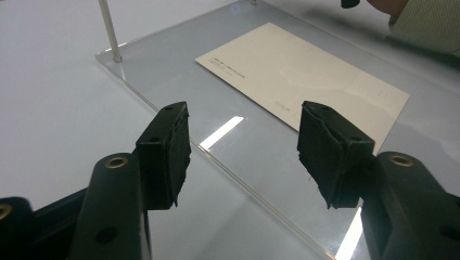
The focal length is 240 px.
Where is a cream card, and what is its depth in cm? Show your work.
Location: (303, 76)
Endpoints: (223, 45), (388, 131)
Apparent span = √((388 - 223)² + (131 - 45)²) = 186 px
True span ≈ 18.7 cm
Distance from the camera = focal length · true span / apparent span = 240 · 18.7 / 186 = 24.1 cm
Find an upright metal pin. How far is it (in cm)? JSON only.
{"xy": [109, 29], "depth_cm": 19.8}
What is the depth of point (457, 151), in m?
0.204
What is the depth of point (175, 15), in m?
0.299
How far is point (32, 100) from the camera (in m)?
0.185
